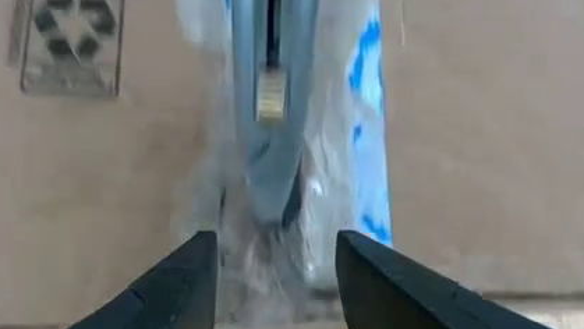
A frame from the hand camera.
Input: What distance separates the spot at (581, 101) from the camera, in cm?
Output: 15.3 centimetres
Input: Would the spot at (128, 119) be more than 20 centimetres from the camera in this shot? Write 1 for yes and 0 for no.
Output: 0
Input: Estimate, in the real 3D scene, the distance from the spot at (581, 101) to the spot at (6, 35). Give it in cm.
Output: 17.8 centimetres
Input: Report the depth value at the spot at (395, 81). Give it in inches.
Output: 5.5 inches
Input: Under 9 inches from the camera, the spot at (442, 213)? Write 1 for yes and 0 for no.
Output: 1
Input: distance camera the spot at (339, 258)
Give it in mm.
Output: 105 millimetres
